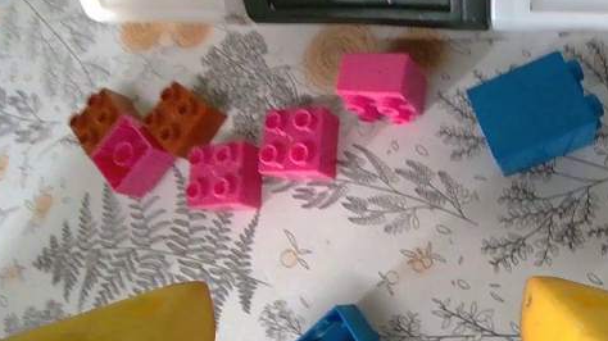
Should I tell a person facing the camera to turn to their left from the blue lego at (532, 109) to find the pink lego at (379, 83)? no
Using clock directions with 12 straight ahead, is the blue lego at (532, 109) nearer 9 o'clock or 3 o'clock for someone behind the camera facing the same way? 3 o'clock
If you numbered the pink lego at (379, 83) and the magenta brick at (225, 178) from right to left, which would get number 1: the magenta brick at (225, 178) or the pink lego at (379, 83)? the pink lego
